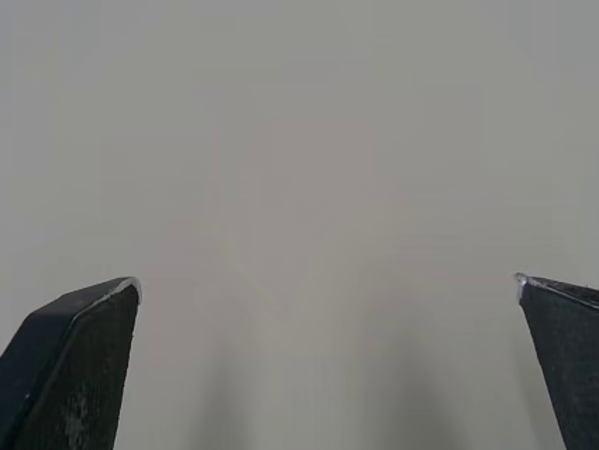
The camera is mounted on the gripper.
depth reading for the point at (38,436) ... 2.4 inches
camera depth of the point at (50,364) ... 2.5 inches
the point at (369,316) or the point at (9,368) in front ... The point at (9,368)
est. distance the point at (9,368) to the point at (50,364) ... 0.2 inches
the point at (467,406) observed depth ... 4.9 inches
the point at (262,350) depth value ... 5.5 inches
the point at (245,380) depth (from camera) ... 5.3 inches
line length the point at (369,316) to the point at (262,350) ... 1.1 inches
